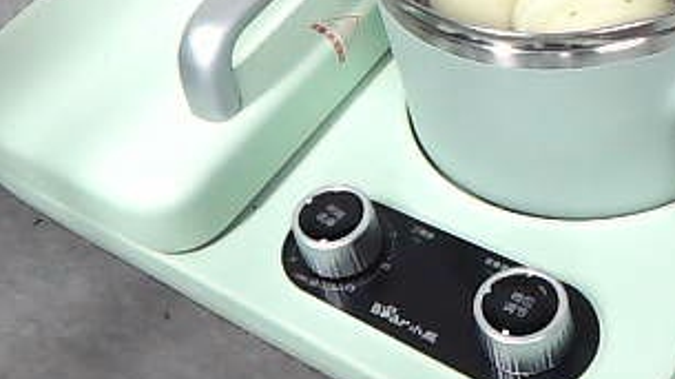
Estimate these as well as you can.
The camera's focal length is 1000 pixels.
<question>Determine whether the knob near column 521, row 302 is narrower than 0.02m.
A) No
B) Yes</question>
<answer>A)</answer>
